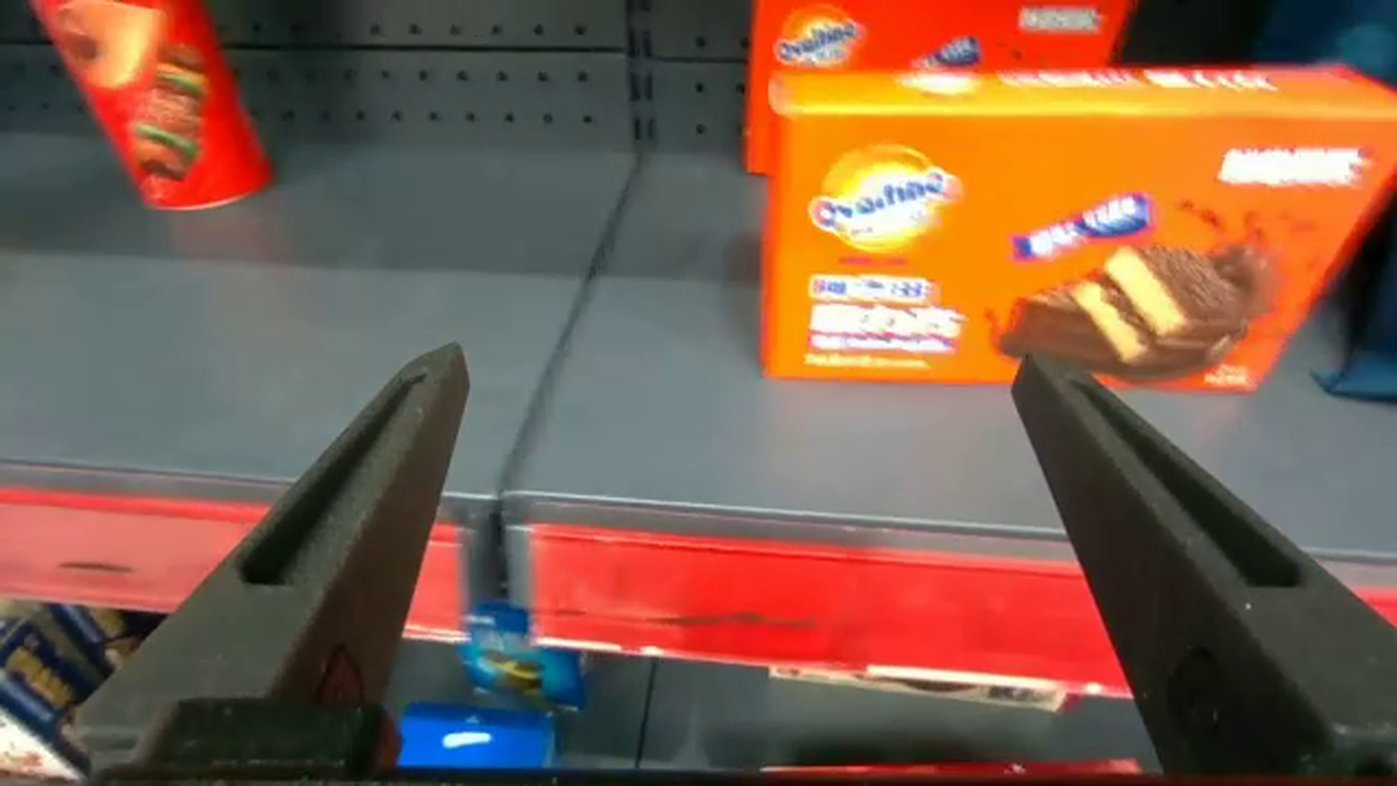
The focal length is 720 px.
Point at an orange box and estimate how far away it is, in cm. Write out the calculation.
Location: (1107, 219)
Edge pixels: (769, 229), (1363, 229)
Span in the image = 1363 − 769 = 594 px
Physical span ≈ 18.9 cm
Depth = focal length × physical span ÷ span in the image = 720 × 18.9 ÷ 594 = 22.9 cm
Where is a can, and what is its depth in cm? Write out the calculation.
Location: (138, 44)
Edge pixels: (100, 120), (219, 52)
Span in the image = √((219 − 100)² + (120 − 52)²) = 137 px
Physical span ≈ 6.8 cm
Depth = focal length × physical span ÷ span in the image = 720 × 6.8 ÷ 137 = 35.7 cm
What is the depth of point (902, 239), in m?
0.233
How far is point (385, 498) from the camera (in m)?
0.090
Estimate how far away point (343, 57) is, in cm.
43.7
